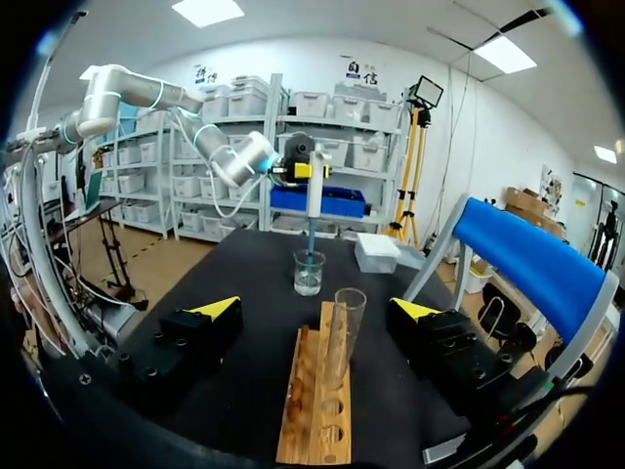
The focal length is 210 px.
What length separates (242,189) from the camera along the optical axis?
187.9 cm

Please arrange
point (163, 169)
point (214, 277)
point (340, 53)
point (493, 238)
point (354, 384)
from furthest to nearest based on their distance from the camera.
point (163, 169) → point (340, 53) → point (214, 277) → point (354, 384) → point (493, 238)

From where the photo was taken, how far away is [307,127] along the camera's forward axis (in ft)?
6.514

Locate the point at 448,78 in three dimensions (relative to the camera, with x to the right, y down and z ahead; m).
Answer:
(1.696, -1.927, 1.701)

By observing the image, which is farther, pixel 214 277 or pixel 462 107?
pixel 462 107

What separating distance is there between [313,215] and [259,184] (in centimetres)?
175.0

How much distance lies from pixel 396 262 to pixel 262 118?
1.665m

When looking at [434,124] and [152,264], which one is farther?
[434,124]

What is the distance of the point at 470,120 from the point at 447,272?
1.999 m

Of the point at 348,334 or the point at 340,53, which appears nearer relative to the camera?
the point at 348,334

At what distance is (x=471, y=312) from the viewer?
4.450 feet

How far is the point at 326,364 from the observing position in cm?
14.8

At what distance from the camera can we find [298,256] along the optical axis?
0.437m

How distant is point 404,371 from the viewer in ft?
0.814

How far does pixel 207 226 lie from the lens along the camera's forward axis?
1.996 metres

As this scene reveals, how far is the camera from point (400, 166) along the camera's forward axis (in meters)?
1.644

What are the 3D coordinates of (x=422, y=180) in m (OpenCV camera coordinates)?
(1.268, -0.581, 2.203)

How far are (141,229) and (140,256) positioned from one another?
929mm

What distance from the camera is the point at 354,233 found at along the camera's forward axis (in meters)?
2.090

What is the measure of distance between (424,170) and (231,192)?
216.8cm

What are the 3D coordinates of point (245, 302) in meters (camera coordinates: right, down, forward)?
(-0.145, 0.151, 0.385)

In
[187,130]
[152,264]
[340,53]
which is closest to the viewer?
[187,130]

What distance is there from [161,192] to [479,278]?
3.574 metres
